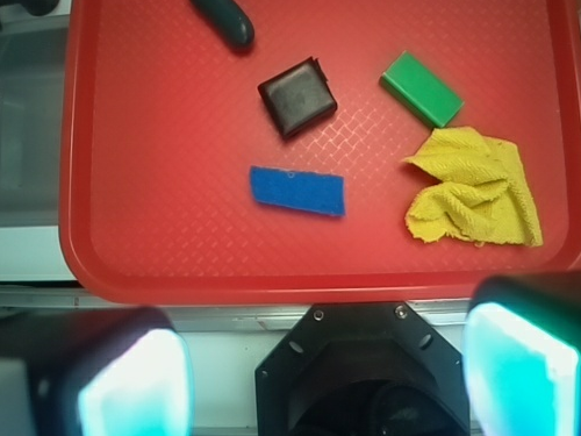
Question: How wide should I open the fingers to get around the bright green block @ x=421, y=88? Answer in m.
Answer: 0.033 m.

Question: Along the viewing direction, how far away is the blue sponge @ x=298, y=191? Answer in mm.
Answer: 278 mm.

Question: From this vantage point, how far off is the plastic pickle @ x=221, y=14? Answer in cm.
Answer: 28.2 cm.

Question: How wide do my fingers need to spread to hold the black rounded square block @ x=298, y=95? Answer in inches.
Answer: 1.8 in.

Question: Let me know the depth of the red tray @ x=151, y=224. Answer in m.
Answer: 0.286 m.

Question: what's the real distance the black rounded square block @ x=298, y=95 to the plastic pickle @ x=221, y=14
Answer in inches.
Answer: 3.5 in.

